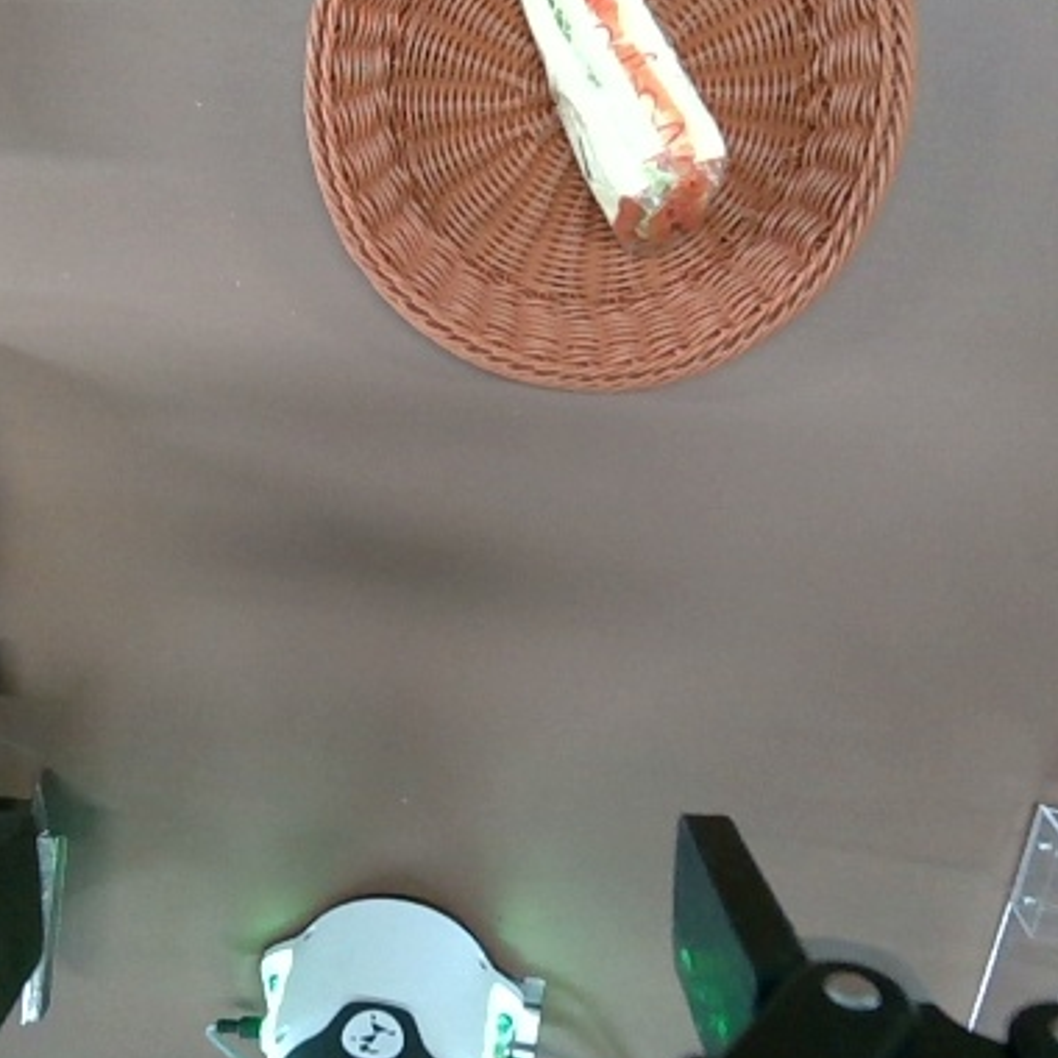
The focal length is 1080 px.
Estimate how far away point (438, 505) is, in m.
0.662
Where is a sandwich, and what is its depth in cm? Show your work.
Location: (619, 87)
Edge pixels: (564, 124), (677, 59)
Apparent size = sqrt((677 - 564)^2 + (124 - 59)^2) = 130 px
Actual size ≈ 5.8 cm
Depth = focal length * actual size / apparent size = 1080 * 5.8 / 130 = 48.2 cm
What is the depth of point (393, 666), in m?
0.702
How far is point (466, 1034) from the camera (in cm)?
68.5
